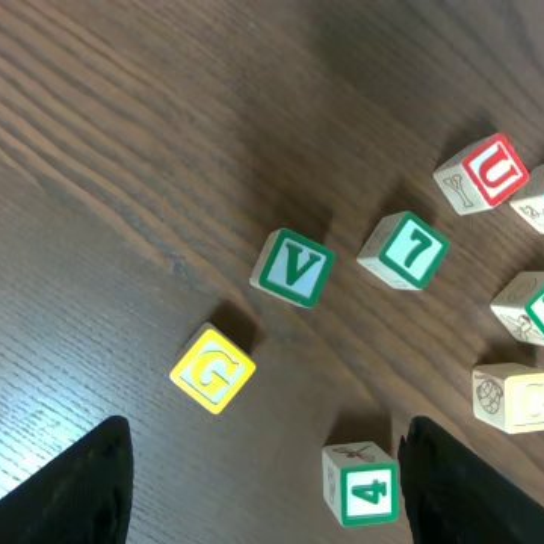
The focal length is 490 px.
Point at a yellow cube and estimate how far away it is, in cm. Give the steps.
Position in the image: (215, 369)
Opposite edges: (186, 349), (237, 390)
Apparent span = √((237 - 186)² + (390 - 349)²) = 65 px
True span ≈ 3.0 cm
Distance from the camera = focal length · true span / apparent span = 490 · 3.0 / 65 = 22.6 cm
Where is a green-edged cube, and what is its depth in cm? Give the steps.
Position in the image: (405, 248)
Opposite edges: (375, 231), (434, 273)
Apparent span = √((434 - 375)² + (273 - 231)²) = 72 px
True span ≈ 3.7 cm
Distance from the camera = focal length · true span / apparent span = 490 · 3.7 / 72 = 25.2 cm
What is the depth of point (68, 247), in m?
0.247
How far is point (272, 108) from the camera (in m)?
0.264
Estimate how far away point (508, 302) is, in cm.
27.2
